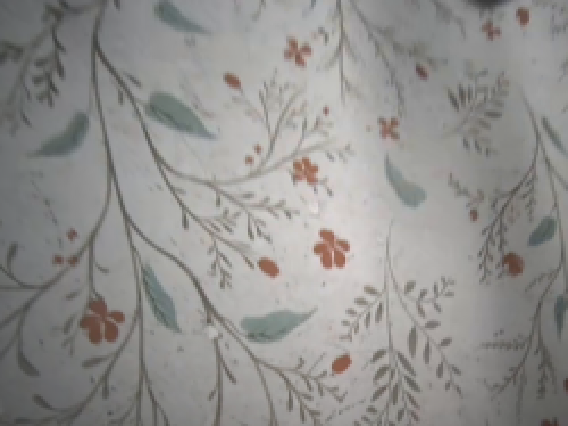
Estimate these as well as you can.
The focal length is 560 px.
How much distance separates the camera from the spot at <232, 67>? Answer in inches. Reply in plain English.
The picture puts the spot at <232, 67> at a depth of 10.9 in.
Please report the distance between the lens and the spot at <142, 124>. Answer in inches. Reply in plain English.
The spot at <142, 124> sits 10.1 in from the camera.
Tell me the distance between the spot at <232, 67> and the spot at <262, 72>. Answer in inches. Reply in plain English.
A straight line from the spot at <232, 67> to the spot at <262, 72> would be 0.5 in long.
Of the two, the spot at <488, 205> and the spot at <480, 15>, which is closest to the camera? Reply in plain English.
Comparing the spot at <488, 205> with the spot at <480, 15>, the nearer to the camera is the spot at <488, 205>.
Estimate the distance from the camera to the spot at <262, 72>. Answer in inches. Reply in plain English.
The picture puts the spot at <262, 72> at a depth of 10.9 in.
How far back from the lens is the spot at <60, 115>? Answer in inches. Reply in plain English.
The range from the camera to the spot at <60, 115> is 10.0 in.
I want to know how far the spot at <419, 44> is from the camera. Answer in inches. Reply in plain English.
The z-distance from the camera to the spot at <419, 44> is 11.9 in.
